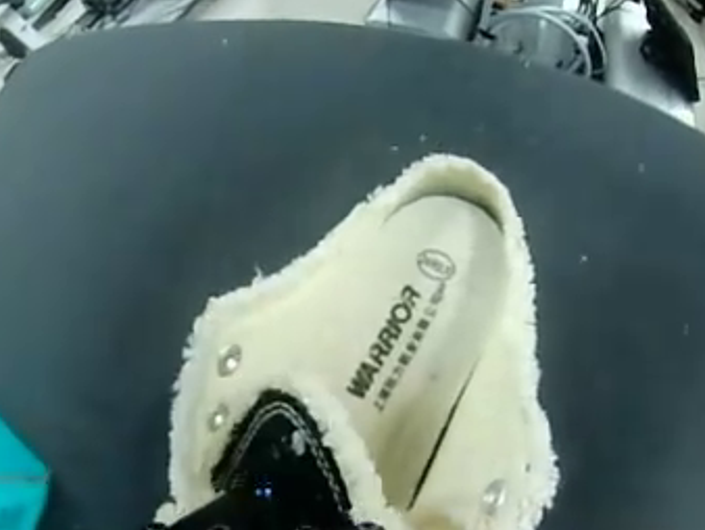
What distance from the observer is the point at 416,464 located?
0.489 ft

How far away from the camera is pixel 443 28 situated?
0.87m

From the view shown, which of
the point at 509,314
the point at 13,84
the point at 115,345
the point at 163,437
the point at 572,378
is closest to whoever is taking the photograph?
the point at 509,314

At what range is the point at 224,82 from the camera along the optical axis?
29.9cm

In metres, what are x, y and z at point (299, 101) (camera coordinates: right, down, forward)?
(-0.031, -0.108, 0.276)

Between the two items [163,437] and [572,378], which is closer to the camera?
[572,378]

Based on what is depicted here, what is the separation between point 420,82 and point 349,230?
0.14 meters

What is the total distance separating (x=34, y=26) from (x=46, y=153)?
2.79m

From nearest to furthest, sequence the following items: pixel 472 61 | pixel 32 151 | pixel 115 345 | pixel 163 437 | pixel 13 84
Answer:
pixel 163 437 < pixel 115 345 < pixel 472 61 < pixel 32 151 < pixel 13 84

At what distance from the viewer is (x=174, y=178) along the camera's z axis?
272mm

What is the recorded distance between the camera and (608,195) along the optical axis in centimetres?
21.6

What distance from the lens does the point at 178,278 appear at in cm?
24.2

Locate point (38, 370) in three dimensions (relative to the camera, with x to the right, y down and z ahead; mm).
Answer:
(-211, 67, 238)

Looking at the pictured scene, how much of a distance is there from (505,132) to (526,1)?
88.4 centimetres

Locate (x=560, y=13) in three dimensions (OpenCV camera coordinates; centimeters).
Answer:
(48.2, -55.9, 78.0)

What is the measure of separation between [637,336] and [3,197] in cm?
49.8

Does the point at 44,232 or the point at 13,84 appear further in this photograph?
the point at 13,84

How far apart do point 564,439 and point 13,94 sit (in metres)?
0.63

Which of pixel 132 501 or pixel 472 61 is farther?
pixel 472 61

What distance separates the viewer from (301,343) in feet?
0.53

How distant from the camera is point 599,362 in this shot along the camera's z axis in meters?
0.19

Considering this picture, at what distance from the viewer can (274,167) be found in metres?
0.26

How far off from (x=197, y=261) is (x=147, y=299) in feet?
0.13
